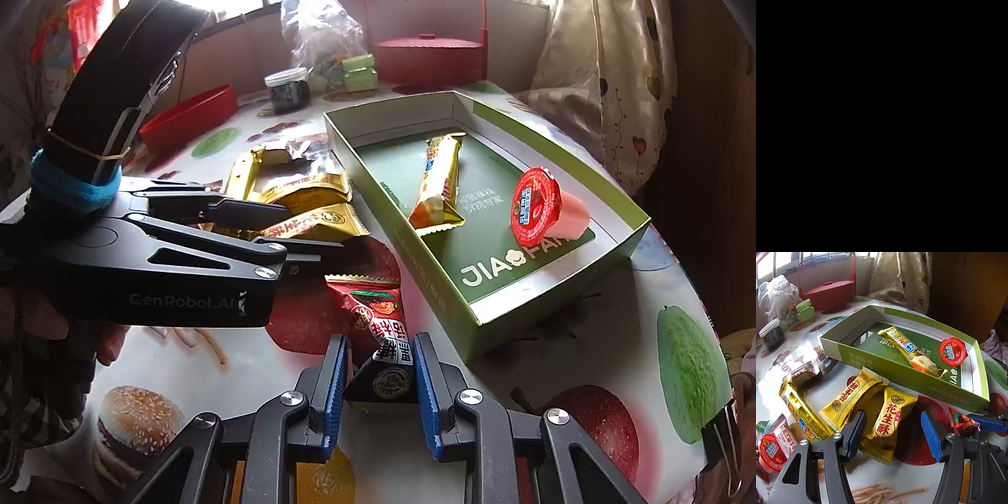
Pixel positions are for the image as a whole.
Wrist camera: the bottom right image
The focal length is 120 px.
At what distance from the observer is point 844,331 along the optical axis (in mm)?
194

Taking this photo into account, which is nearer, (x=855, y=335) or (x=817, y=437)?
(x=817, y=437)

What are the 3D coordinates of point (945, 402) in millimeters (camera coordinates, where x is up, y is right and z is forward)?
(-31, 81, 135)

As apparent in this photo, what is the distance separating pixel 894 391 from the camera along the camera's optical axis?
0.426 ft

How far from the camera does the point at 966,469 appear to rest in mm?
80

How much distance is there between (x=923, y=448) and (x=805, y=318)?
0.39m

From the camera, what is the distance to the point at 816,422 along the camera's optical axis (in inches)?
3.90

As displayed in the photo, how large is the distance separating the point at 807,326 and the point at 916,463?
14.23 inches

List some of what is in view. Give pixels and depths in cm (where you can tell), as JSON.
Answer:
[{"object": "red lidded basket", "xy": [827, 293], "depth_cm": 28.4}, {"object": "red jelly cup", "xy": [952, 351], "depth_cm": 15.8}, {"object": "plastic bag", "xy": [777, 298]}, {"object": "gold peanut candy packet", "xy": [888, 422], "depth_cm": 10.2}, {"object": "green box", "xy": [914, 381], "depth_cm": 13.2}, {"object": "gold snack bar", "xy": [909, 351], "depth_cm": 15.8}]

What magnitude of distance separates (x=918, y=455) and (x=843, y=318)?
1.021ft

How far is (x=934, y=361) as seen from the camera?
0.18 meters

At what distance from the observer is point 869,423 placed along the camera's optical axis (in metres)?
0.12

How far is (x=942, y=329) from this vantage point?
19.9 cm

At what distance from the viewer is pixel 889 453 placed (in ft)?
0.30

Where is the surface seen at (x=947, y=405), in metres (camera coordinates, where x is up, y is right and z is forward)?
(-0.036, 0.082, 0.133)

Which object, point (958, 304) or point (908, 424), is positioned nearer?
point (908, 424)

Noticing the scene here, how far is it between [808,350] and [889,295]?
54.4 cm

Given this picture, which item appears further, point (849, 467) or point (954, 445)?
point (849, 467)
